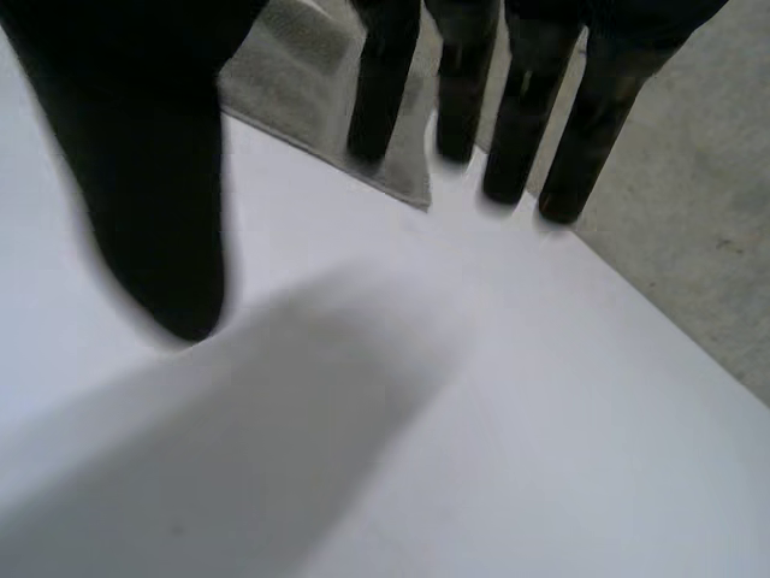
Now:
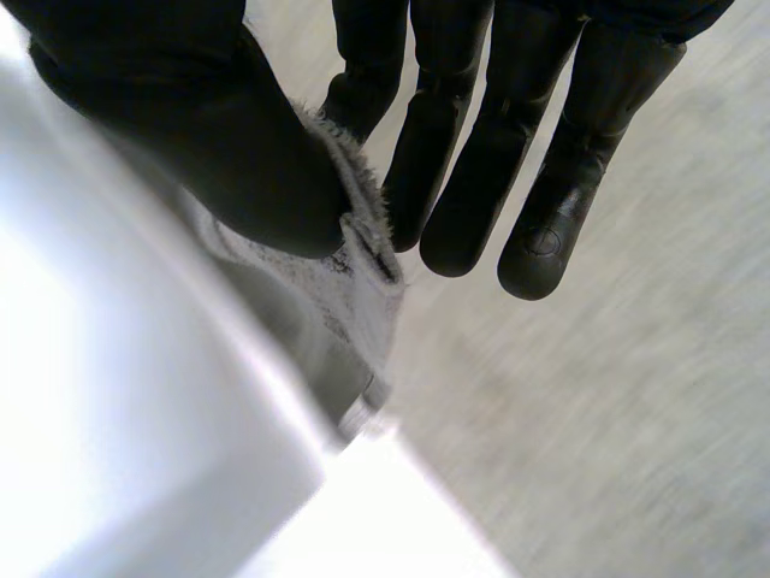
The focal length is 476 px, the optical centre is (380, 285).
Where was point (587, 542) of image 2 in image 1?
out of view
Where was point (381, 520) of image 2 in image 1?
[644, 346]
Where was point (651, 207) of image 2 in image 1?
out of view
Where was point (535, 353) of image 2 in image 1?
out of view
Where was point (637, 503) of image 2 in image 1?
out of view
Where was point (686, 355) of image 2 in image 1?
out of view
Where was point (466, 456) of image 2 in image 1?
[711, 288]
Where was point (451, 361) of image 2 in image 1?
[691, 180]
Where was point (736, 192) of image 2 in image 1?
out of view
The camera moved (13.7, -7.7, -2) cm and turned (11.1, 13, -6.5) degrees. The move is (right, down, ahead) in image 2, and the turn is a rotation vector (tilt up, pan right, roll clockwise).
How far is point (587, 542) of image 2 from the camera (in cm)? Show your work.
Same point in image 1: out of view, so can't triangulate
Depth ≈ 60.3 cm
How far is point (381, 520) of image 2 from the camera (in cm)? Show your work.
Same point in image 1: (644, 346)
Lens distortion: small
With the camera's turn undone = (644, 346) rotated by (-11.1, -13, 6.5) degrees = (512, 456)
Parallax in x = 512 - 381 = 131 px
Pixels from centre = 512 - 380 = 132 px
Depth = (focal length * move right - pixels from centre * move ahead) / parallax = (476 * 13.7 - 132 * (-2)) / 131 = (6521.2 - (-264)) / 131 = 6785.2 / 131 = 51.8 cm
